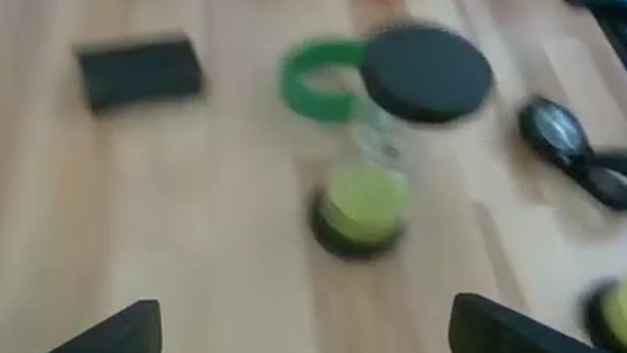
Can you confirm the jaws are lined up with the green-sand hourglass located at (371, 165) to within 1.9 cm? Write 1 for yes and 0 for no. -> 0
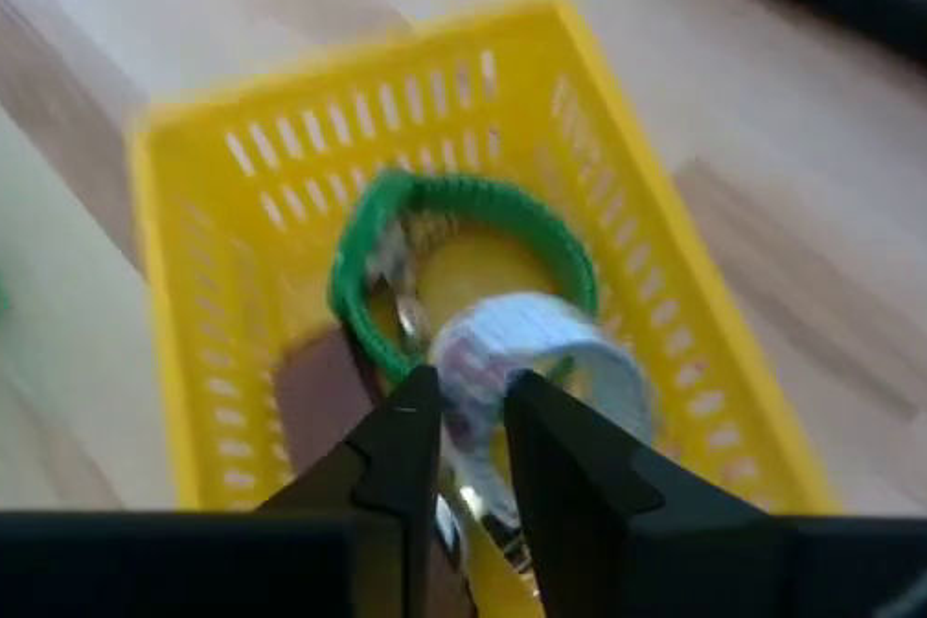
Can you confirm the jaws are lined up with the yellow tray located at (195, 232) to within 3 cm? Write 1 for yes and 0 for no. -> 0
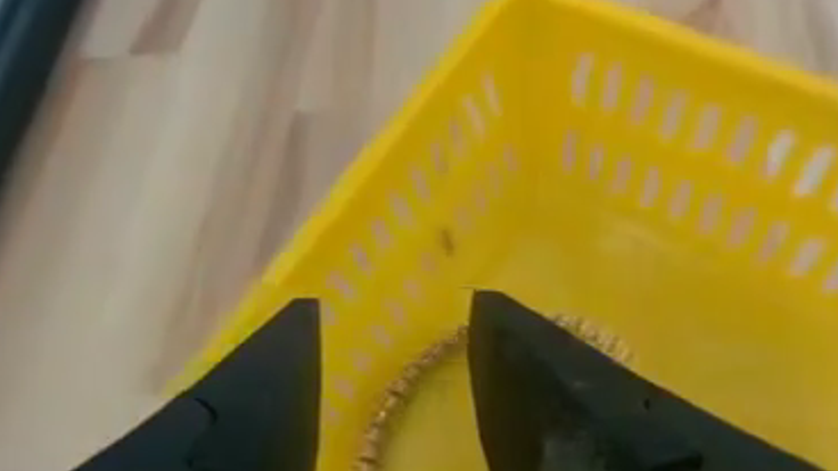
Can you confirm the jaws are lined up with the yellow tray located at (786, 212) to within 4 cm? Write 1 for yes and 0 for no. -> 0
